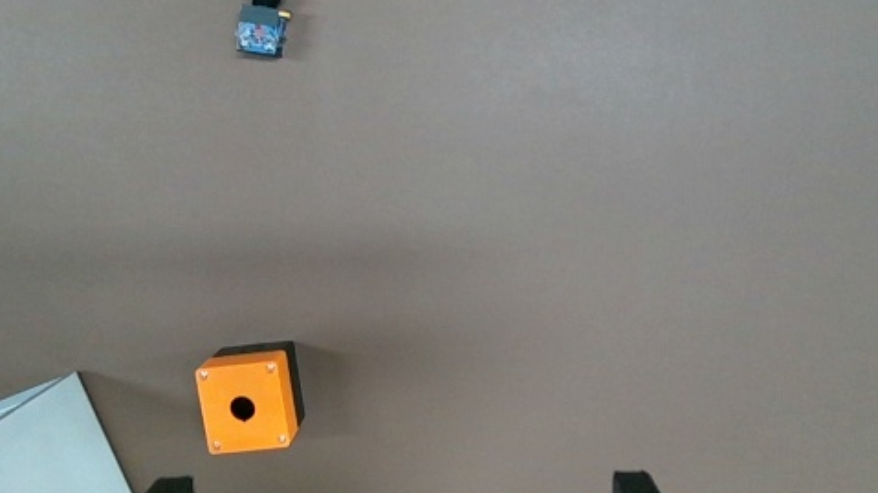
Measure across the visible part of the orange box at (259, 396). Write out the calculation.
Actual size ≈ 8.4 cm
Edge pixels: (200, 403), (299, 392)
Apparent size = √((299 − 200)² + (403 − 392)²) = 100 px
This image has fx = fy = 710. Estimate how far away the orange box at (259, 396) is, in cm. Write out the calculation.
Distance from the camera = focal length × actual size ÷ apparent size = 710 × 8.4 ÷ 100 = 59.6 cm
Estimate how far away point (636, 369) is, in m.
0.663
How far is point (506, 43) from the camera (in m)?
0.625
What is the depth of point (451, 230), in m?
0.649
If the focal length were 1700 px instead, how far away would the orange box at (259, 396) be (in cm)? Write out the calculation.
Distance from the camera = focal length × actual size ÷ apparent size = 1700 × 8.4 ÷ 100 = 142.8 cm
